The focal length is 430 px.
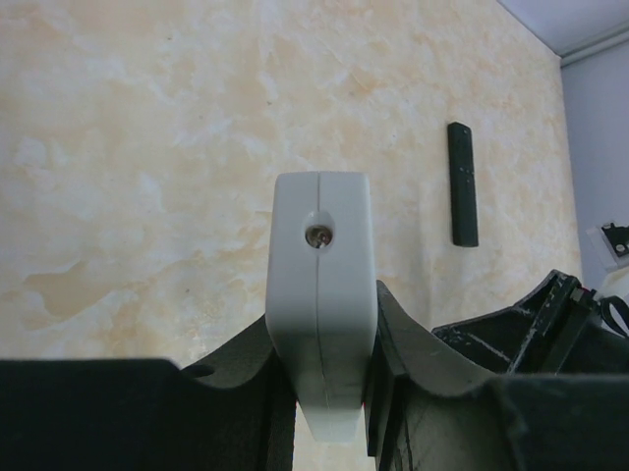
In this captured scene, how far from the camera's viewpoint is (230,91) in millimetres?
328

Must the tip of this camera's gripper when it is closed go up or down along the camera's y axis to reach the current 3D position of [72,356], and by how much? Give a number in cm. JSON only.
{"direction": "down", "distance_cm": 4.9}

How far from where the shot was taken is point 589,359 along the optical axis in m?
0.289

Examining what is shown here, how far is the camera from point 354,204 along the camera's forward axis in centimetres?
8.9

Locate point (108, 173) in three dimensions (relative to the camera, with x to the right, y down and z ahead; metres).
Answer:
(-0.127, -0.038, 0.268)

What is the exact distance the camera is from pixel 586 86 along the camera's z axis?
79.7 cm

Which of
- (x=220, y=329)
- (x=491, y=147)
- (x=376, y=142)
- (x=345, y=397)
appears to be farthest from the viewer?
(x=491, y=147)

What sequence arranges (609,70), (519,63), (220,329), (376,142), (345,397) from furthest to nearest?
(609,70), (519,63), (376,142), (220,329), (345,397)

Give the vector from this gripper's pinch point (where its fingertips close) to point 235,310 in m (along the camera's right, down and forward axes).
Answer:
(-0.064, 0.035, 0.159)

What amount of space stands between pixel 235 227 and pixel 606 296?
0.282 metres

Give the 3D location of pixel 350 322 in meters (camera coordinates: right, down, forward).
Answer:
(0.007, 0.017, 0.082)

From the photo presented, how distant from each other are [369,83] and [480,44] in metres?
0.273

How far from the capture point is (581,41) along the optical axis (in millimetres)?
781

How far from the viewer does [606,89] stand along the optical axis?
2.515 ft

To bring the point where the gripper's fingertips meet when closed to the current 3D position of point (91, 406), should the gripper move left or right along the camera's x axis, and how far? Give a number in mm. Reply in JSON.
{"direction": "left", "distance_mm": 25}

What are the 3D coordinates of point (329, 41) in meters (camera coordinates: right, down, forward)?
(0.015, -0.185, 0.403)

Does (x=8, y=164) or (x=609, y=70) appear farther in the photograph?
(x=609, y=70)

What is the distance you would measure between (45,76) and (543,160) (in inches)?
27.12

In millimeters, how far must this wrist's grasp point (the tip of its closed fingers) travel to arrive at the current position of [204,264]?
171

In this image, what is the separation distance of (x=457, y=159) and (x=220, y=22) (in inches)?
11.91

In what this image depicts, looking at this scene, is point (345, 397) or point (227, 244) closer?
point (345, 397)

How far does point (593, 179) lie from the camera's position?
76.3cm

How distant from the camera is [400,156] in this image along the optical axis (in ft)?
1.466

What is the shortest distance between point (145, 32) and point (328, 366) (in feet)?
0.934

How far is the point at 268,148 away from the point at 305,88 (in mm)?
74

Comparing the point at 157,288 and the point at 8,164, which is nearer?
the point at 8,164

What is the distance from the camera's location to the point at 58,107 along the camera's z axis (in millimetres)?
255
